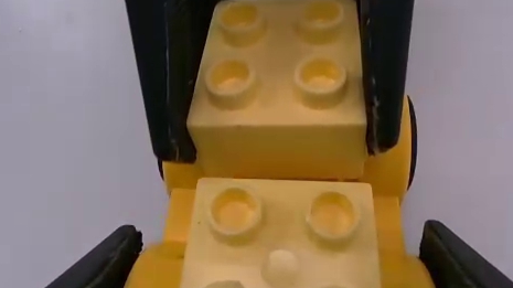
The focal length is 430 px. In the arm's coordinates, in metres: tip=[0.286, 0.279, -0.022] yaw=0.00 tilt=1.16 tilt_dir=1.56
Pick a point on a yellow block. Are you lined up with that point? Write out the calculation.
Yellow block: at (279, 141)
Going straight down, the gripper lands at: (281, 249)
Gap right in the image ≈ -0.001 m
Gap up in the image ≈ 0.006 m
Image right, in the arm's axes = (cos(yaw), sin(yaw)) = (cos(0.00), sin(0.00)) = (1.000, 0.000)
Image up, in the arm's axes = (-sin(yaw), cos(yaw)) = (0.000, 1.000)
Move = gap right · image right + gap up · image up = -0.001 · (1.000, 0.000) + 0.006 · (0.000, 1.000) = (-0.001, 0.006) m
Target = tip + move = (0.286, 0.279) + (-0.001, 0.006) = (0.285, 0.285) m
Distance to move = √((-0.001)² + 0.006²) = 0.006 m
Lined up (within 0.02 m)? 0.006 < 0.02, so yes
